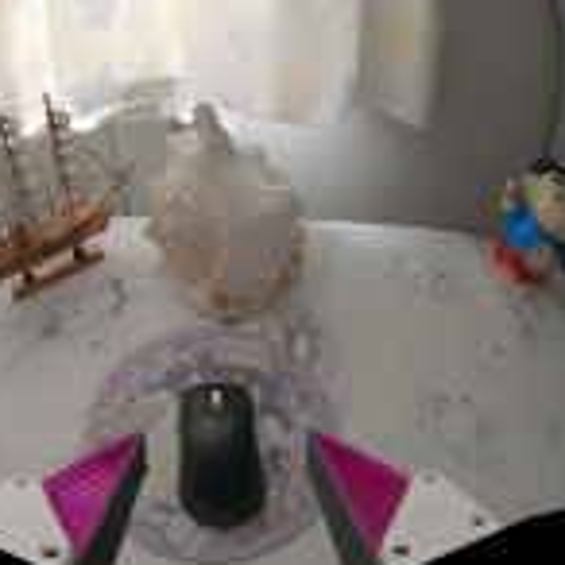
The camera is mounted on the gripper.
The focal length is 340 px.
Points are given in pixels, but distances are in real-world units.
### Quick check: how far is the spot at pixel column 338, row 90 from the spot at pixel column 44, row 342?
521 mm

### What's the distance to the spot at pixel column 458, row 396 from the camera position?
323 mm

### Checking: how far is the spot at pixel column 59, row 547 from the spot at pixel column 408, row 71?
685 mm

